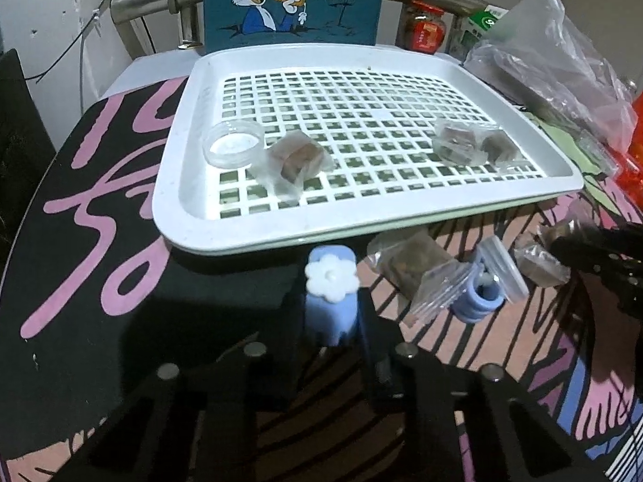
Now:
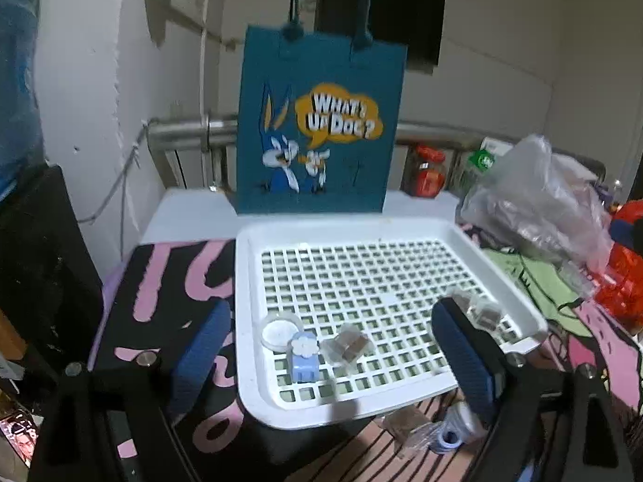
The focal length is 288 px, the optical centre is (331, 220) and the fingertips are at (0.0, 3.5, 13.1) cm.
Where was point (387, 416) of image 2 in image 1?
[384, 250]
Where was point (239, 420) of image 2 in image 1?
[162, 260]
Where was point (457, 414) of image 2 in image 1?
[494, 251]
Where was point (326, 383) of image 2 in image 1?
[290, 198]
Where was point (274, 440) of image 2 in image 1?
[204, 289]
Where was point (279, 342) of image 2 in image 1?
[229, 152]
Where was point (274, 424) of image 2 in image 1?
[191, 243]
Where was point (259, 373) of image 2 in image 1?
[190, 181]
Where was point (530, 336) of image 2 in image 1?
[557, 177]
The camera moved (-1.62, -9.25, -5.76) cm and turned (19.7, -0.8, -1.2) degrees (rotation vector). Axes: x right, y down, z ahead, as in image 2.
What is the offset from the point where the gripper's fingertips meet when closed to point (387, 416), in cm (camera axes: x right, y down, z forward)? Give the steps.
In image 1: (384, 250)
Lens distortion: too large to triangulate
Estimated depth ≈ 18.4 cm
Right of the camera ≈ 4.4 cm
Down from the camera ≈ 15.3 cm
Offset = (right, down, depth) - fingertips = (4.4, 15.3, 18.4) - (0.0, 3.5, 13.1) = (4.4, 11.8, 5.3) cm
Between the fingers? no
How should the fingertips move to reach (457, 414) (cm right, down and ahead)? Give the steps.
In image 1: (494, 251)
Lens distortion: too large to triangulate
Estimated depth ≈ 16.8 cm
Right of the camera ≈ 9.7 cm
Down from the camera ≈ 14.9 cm
Offset = (right, down, depth) - fingertips = (9.7, 14.9, 16.8) - (0.0, 3.5, 13.1) = (9.7, 11.4, 3.7) cm
Between the fingers? no
